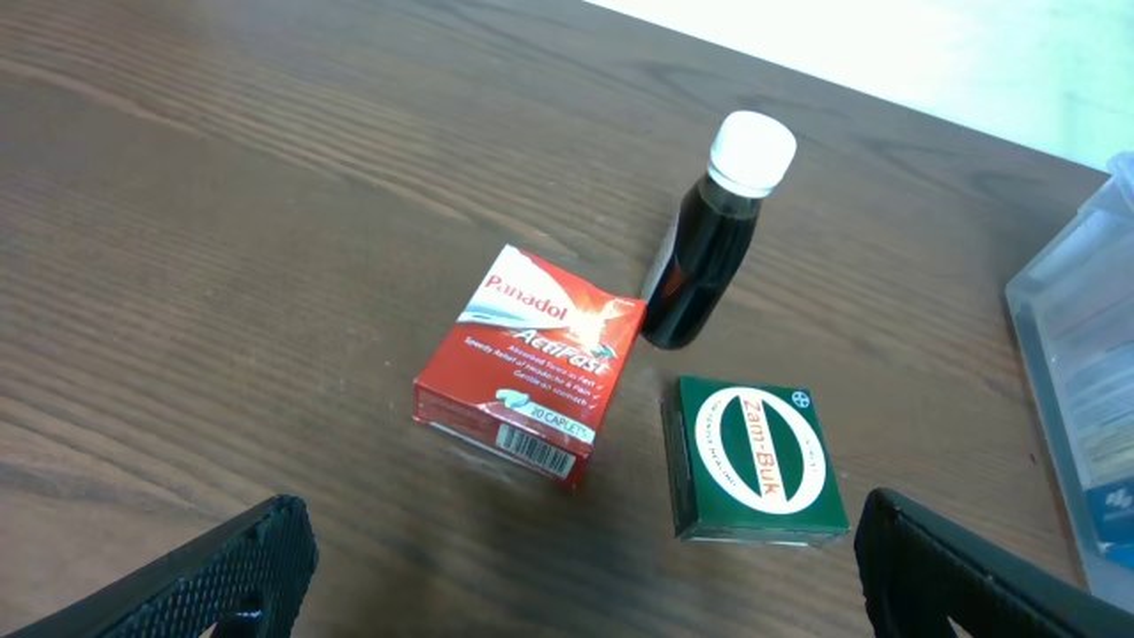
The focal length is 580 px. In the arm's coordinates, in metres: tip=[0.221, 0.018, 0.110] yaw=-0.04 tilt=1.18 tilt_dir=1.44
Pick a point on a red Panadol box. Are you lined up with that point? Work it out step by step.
Red Panadol box: at (527, 362)
Going straight down, the gripper lands: below the picture
Offset right in the picture ≈ 0.004 m
Offset up in the picture ≈ 0.101 m
Picture right, in the arm's axes = (cos(yaw), sin(yaw)) = (cos(-0.04), sin(-0.04)) = (0.999, -0.040)
Picture up, in the arm's axes = (-sin(yaw), cos(yaw)) = (0.040, 0.999)
Move = offset right × picture right + offset up × picture up = 0.004 × (0.999, -0.040) + 0.101 × (0.040, 0.999) = (0.008, 0.101) m
New position = tip + move = (0.221, 0.018) + (0.008, 0.101) = (0.229, 0.119) m
Length of the move = √(0.008² + 0.101²) = 0.101 m
Lined up (within 0.02 m)? 0.101 ≥ 0.02, so no
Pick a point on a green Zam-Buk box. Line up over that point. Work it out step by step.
Green Zam-Buk box: at (759, 456)
Going straight down, the gripper lands: below the picture
Offset right in the picture ≈ 0.100 m
Offset up in the picture ≈ 0.074 m
Picture right, in the arm's axes = (cos(yaw), sin(yaw)) = (cos(-0.04), sin(-0.04)) = (0.999, -0.040)
Picture up, in the arm's axes = (-sin(yaw), cos(yaw)) = (0.040, 0.999)
Move = offset right × picture right + offset up × picture up = 0.100 × (0.999, -0.040) + 0.074 × (0.040, 0.999) = (0.103, 0.070) m
New position = tip + move = (0.221, 0.018) + (0.103, 0.070) = (0.324, 0.088) m
Length of the move = √(0.103² + 0.070²) = 0.125 m
Already lined up (within 0.02 m)? 0.125 ≥ 0.02, so no
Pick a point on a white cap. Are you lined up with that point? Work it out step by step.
White cap: at (752, 153)
Going straight down, the gripper lands: below the picture
Offset right in the picture ≈ 0.074 m
Offset up in the picture ≈ 0.155 m
Picture right, in the arm's axes = (cos(yaw), sin(yaw)) = (cos(-0.04), sin(-0.04)) = (0.999, -0.040)
Picture up, in the arm's axes = (-sin(yaw), cos(yaw)) = (0.040, 0.999)
Move = offset right × picture right + offset up × picture up = 0.074 × (0.999, -0.040) + 0.155 × (0.040, 0.999) = (0.080, 0.152) m
New position = tip + move = (0.221, 0.018) + (0.080, 0.152) = (0.301, 0.170) m
Length of the move = √(0.080² + 0.152²) = 0.172 m
Lined up (within 0.02 m)? 0.172 ≥ 0.02, so no
